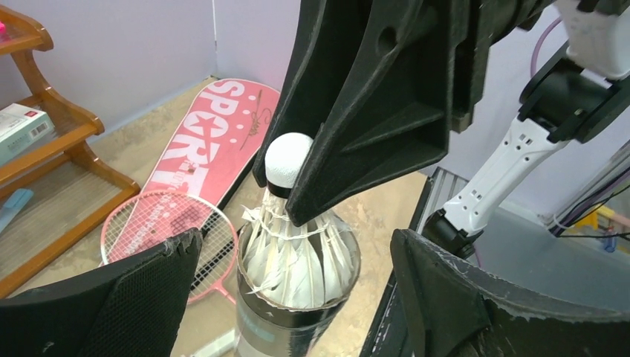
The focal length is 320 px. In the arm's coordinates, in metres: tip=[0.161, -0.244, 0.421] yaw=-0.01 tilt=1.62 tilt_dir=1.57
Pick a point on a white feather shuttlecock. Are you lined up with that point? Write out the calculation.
White feather shuttlecock: at (300, 275)
Where the gripper would land, going straight down: (302, 235)
Error right in the picture ≈ 0.001 m
Error up in the picture ≈ -0.011 m
Picture right, in the arm's axes = (cos(yaw), sin(yaw)) = (cos(-0.01), sin(-0.01)) = (1.000, -0.010)
Picture up, in the arm's axes = (-sin(yaw), cos(yaw)) = (0.010, 1.000)
Move = error right × picture right + error up × picture up = 0.001 × (1.000, -0.010) + (-0.011) × (0.010, 1.000) = (0.001, -0.011) m
Goal = tip + move = (0.161, -0.244) + (0.001, -0.011) = (0.162, -0.255) m
Distance to move = √(0.001² + (-0.011)²) = 0.011 m
Lined up (within 0.02 m)? 0.011 < 0.02, so yes
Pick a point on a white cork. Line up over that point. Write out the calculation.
White cork: at (287, 152)
Where the gripper would land, going straight down: (302, 235)
Error right in the picture ≈ -0.011 m
Error up in the picture ≈ 0.019 m
Picture right, in the arm's axes = (cos(yaw), sin(yaw)) = (cos(-0.01), sin(-0.01)) = (1.000, -0.010)
Picture up, in the arm's axes = (-sin(yaw), cos(yaw)) = (0.010, 1.000)
Move = error right × picture right + error up × picture up = -0.011 × (1.000, -0.010) + 0.019 × (0.010, 1.000) = (-0.011, 0.019) m
Goal = tip + move = (0.161, -0.244) + (-0.011, 0.019) = (0.150, -0.225) m
Distance to move = √((-0.011)² + 0.019²) = 0.022 m
Already lined up (within 0.02 m)? 0.022 ≥ 0.02, so no
